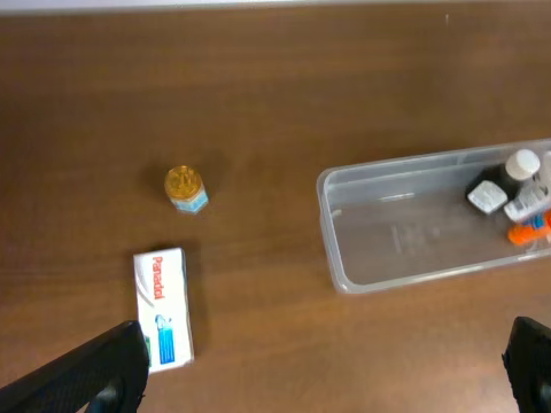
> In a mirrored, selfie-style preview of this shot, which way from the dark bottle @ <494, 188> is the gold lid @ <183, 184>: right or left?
Right
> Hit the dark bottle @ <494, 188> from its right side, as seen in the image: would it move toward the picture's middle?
Yes
